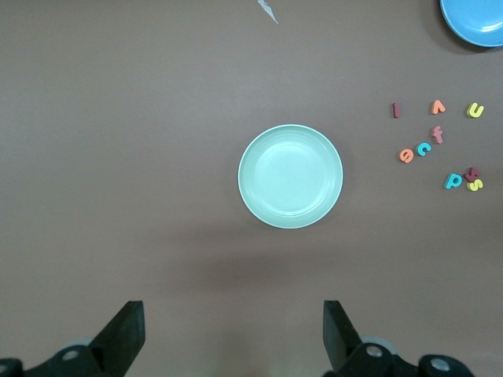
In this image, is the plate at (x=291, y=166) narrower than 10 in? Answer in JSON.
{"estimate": true}
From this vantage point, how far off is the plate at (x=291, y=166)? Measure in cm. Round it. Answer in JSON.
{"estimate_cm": 59}
